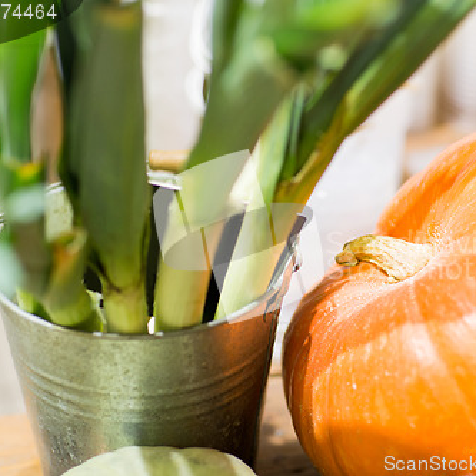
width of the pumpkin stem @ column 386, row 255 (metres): 0.028
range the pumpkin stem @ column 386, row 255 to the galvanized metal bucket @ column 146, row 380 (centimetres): 17.0
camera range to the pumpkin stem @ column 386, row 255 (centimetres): 70.7
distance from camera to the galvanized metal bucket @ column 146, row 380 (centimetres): 64.4
